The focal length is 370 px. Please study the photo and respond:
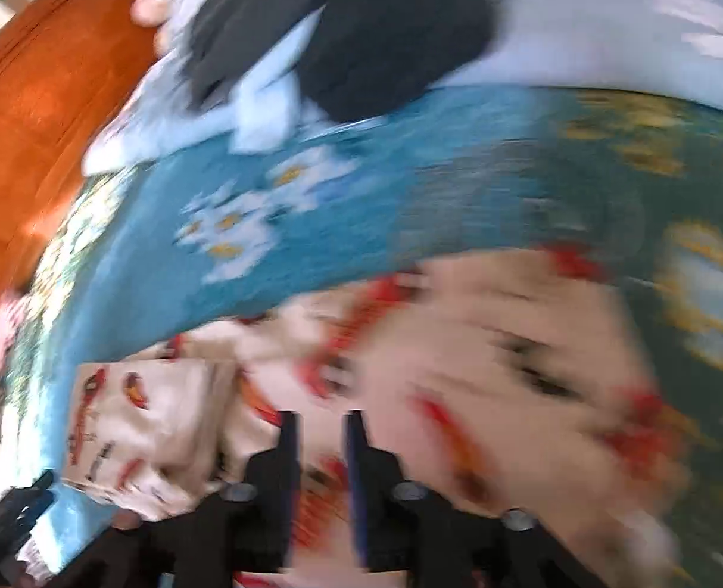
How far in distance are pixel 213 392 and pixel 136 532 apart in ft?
0.584

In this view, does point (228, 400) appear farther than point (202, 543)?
Yes

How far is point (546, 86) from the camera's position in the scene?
234 mm

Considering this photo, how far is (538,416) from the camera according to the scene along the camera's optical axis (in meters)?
0.135

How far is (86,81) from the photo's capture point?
2.374 feet

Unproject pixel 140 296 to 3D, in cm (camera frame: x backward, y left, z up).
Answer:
(-35.6, 24.6, 0.1)

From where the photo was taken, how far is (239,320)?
9.75 inches

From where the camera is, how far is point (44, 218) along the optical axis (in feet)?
2.333

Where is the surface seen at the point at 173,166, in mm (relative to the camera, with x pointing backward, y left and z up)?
(-480, 279, 202)

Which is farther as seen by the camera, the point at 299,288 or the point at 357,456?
the point at 299,288

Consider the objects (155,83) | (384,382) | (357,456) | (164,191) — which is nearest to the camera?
(357,456)

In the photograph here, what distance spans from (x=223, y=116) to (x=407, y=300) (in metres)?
0.361

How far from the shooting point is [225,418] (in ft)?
0.688

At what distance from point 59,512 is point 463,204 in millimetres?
528

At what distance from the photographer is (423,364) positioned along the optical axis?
0.541 ft

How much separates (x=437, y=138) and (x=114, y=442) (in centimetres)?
35.9

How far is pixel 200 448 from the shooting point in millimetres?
205

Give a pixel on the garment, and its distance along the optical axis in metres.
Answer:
(140, 425), 0.233 metres
